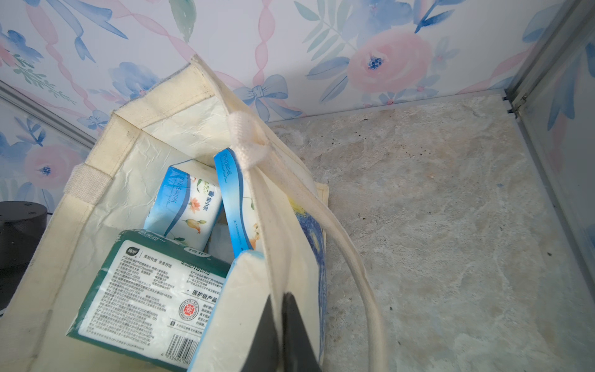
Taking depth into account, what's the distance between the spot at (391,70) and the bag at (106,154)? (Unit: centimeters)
Close to 48.3 centimeters.
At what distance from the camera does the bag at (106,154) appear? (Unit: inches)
About 8.5 inches.
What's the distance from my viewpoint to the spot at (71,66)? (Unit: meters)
Estimated at 0.465 meters.
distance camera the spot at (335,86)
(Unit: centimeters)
Estimated at 46.5 centimeters.
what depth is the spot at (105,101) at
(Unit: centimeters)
The camera is 54.7 centimeters from the spot at (105,101).
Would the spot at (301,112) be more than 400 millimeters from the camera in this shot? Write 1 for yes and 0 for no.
1
